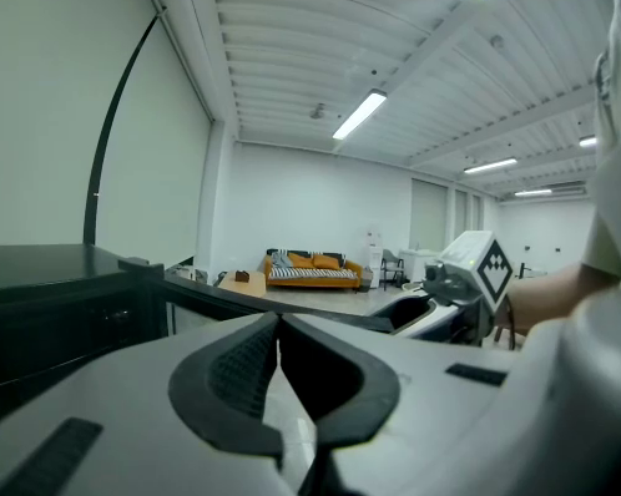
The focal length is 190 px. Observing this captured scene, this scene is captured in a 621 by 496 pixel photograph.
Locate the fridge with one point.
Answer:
[29, 312]

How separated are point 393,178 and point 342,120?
224.5cm

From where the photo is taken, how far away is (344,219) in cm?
412.1

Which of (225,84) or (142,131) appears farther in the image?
(225,84)

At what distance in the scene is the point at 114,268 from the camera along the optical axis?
0.235 meters

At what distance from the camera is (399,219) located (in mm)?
4530

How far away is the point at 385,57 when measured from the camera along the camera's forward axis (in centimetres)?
135.3

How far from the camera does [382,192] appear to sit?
4307 millimetres

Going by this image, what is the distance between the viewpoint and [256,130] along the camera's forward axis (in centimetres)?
315.3

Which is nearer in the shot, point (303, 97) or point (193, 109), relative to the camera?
point (193, 109)

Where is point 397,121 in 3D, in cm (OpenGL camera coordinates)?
(150.6, 200.9, -261.8)

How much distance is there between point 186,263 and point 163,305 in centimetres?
247.2

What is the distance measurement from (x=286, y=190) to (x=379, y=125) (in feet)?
7.038

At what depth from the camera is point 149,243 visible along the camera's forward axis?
117.9cm

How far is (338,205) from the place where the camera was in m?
4.040

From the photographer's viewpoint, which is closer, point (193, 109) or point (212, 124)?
point (193, 109)

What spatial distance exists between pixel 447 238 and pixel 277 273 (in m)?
4.916

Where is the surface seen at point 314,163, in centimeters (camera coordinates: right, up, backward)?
(13.0, 178.8, -378.7)
